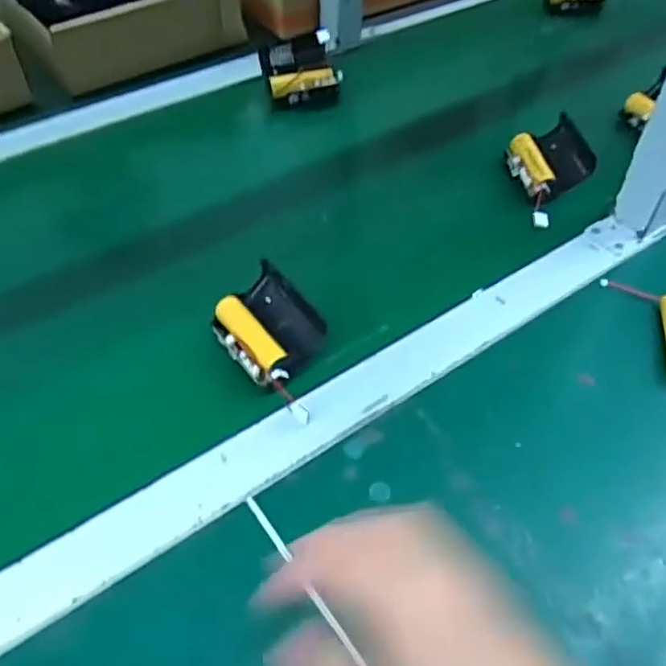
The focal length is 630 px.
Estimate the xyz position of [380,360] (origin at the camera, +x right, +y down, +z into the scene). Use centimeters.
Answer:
(3.5, 2.0, 46.3)

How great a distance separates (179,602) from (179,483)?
72mm

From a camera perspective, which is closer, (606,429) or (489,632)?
(489,632)

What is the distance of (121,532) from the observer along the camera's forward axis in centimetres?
37.8

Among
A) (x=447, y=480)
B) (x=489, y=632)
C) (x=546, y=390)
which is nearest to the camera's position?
(x=489, y=632)

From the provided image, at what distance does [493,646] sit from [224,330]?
0.285 meters

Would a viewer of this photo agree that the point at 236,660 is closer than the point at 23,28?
Yes

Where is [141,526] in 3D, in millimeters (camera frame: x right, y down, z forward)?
(-115, 116, 380)

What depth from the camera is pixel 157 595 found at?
362 mm

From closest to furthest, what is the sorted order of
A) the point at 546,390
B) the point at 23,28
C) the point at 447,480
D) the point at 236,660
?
the point at 236,660
the point at 447,480
the point at 546,390
the point at 23,28

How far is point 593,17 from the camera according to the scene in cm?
88.7

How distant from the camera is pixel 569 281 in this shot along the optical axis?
51.3 cm

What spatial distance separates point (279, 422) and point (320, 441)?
0.031 metres

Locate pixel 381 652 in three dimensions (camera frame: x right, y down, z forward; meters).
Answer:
(0.019, 0.123, 0.242)

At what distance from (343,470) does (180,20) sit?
0.571m

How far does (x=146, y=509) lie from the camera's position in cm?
38.8

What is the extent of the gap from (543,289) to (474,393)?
12.2 cm

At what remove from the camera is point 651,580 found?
36.8 cm

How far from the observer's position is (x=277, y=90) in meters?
0.679

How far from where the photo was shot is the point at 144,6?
688mm

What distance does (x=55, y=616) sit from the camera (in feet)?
1.138

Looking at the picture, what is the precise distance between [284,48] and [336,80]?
0.072m
